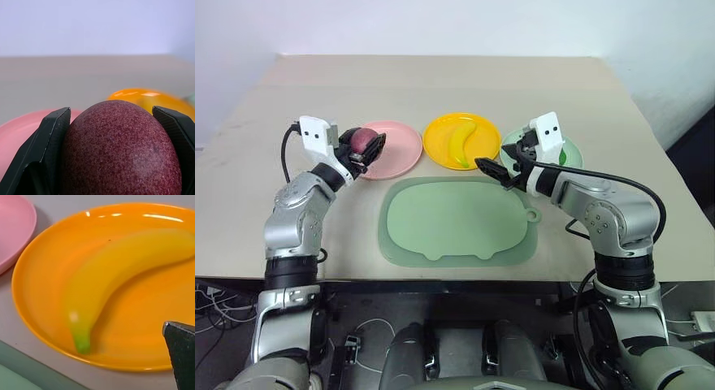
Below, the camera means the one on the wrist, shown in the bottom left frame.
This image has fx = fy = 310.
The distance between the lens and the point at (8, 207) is 0.382 m.
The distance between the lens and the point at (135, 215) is 0.329 m.
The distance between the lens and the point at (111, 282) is 0.258 m.
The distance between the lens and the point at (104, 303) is 0.246 m.
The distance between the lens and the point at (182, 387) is 0.094 m.
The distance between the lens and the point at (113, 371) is 0.215 m.
